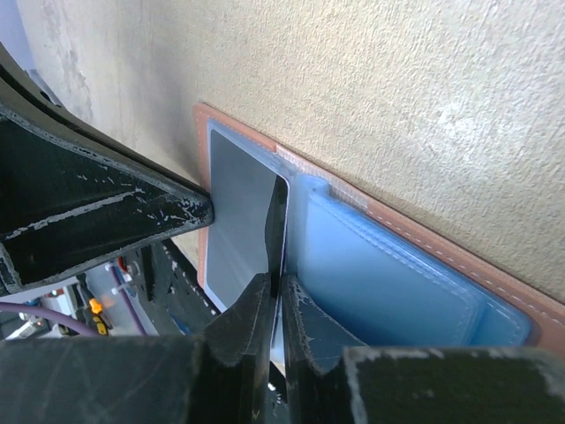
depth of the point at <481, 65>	3 inches
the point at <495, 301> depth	3 inches
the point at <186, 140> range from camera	8 inches
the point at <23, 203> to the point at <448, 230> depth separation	2 inches
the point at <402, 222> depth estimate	4 inches
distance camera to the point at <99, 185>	6 inches
